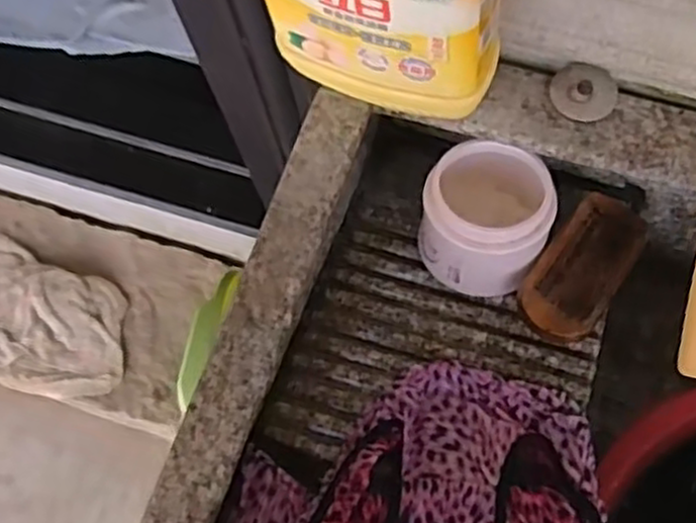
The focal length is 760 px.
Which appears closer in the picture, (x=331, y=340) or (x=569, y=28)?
(x=569, y=28)

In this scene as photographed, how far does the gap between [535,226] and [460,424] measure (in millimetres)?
150

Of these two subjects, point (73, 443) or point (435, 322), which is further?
point (73, 443)

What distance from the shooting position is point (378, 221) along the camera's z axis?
24.73 inches

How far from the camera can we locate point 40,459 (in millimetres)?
1235

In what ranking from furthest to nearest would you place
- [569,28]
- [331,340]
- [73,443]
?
[73,443], [331,340], [569,28]

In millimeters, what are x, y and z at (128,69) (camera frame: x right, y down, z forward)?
(-314, -280, 1217)

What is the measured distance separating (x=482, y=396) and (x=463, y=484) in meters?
0.065

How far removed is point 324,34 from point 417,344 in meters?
0.224

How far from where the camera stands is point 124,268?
4.084 feet

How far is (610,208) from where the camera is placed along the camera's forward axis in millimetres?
575

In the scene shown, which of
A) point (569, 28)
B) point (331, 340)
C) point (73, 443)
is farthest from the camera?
point (73, 443)

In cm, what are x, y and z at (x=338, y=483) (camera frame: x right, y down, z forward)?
(-0.3, 14.6, 49.6)

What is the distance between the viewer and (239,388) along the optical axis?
476 mm

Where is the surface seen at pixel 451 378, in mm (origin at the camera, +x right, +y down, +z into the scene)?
(76, 84, 535)

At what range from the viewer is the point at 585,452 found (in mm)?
505

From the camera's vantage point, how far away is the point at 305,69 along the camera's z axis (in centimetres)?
53.9

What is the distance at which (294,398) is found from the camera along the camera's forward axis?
0.543 metres

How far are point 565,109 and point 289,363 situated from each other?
0.266 meters

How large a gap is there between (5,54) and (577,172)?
939mm

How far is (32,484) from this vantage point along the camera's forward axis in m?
1.228

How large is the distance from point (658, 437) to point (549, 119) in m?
0.240
